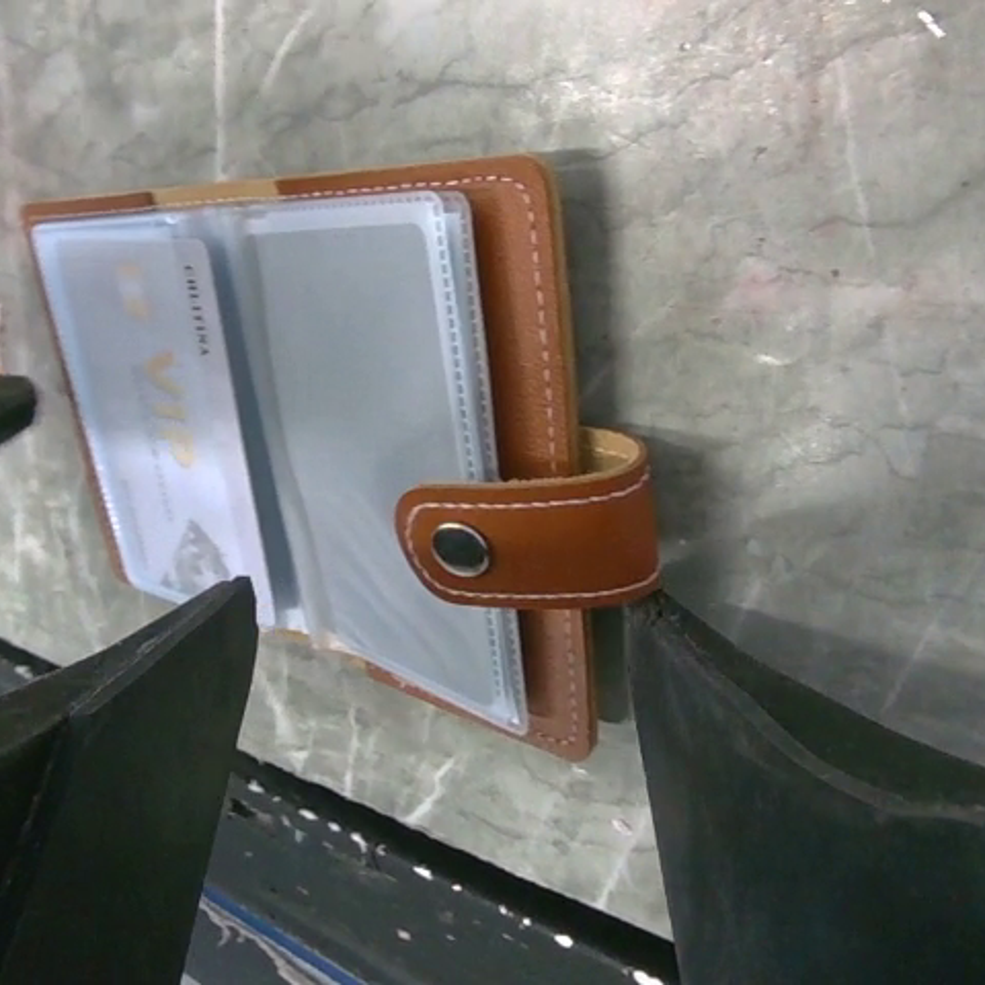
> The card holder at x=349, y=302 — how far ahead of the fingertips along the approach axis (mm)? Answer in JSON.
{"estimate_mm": 37}
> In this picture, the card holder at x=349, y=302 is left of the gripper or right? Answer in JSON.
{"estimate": "left"}
